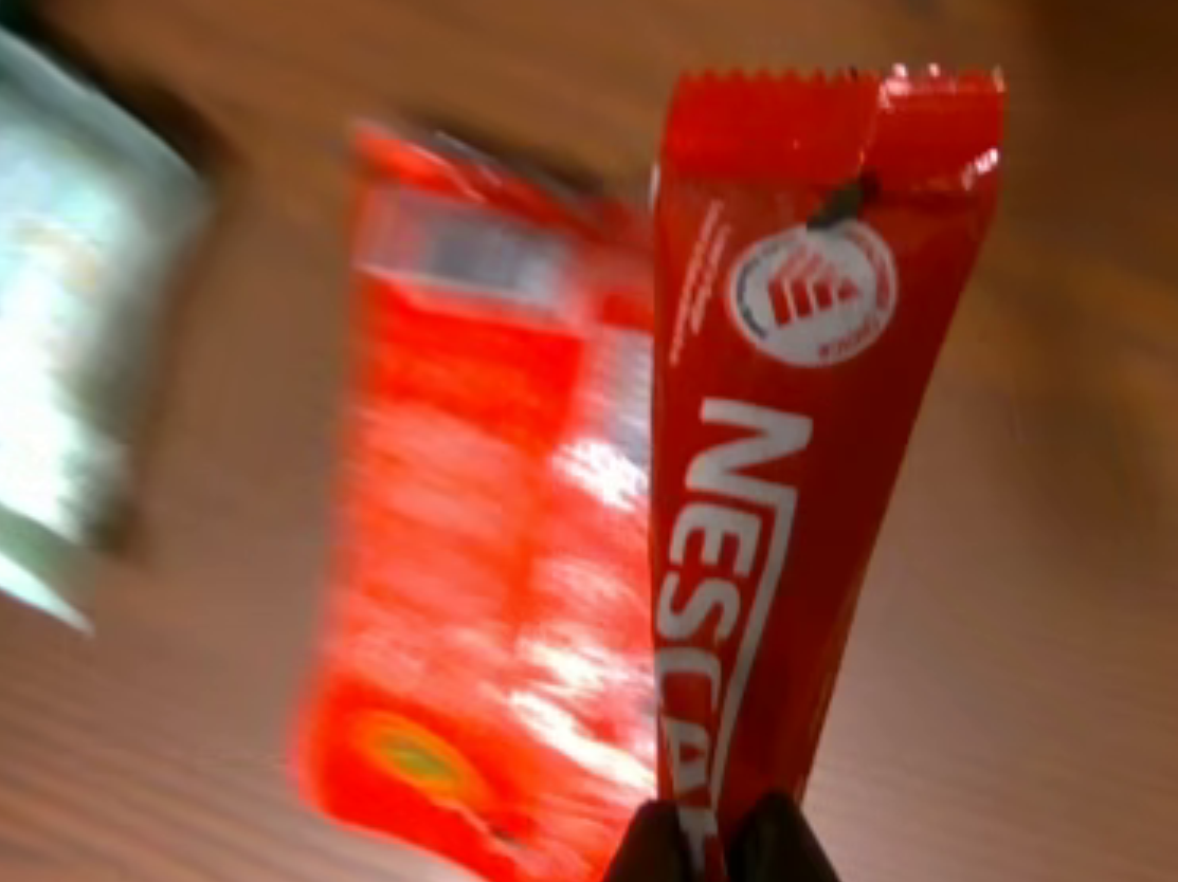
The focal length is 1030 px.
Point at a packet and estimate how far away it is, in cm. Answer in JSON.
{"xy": [484, 693], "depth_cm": 21.9}
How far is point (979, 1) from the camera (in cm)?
21.4
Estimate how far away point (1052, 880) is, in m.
0.234
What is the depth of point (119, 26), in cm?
24.7
